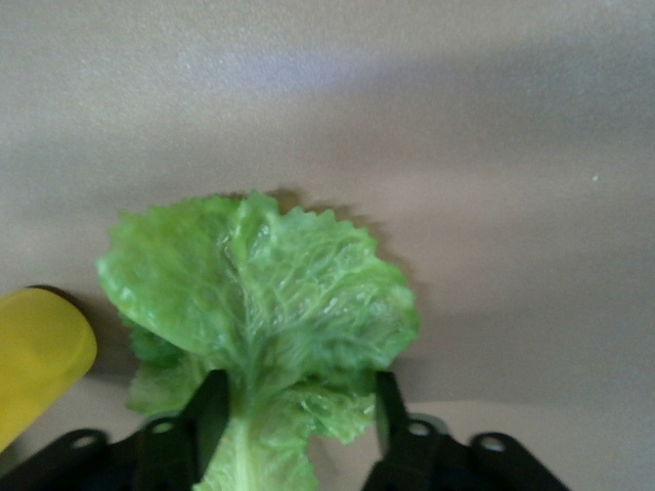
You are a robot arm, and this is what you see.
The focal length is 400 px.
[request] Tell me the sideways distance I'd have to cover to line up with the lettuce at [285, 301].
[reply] 0.004 m to the left
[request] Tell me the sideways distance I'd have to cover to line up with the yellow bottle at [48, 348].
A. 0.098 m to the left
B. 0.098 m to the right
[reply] A
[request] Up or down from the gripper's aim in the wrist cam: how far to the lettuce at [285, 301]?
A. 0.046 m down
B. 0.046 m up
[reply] B
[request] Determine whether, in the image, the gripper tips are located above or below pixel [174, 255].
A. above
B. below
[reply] B
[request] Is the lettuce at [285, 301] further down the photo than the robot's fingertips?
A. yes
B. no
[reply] B
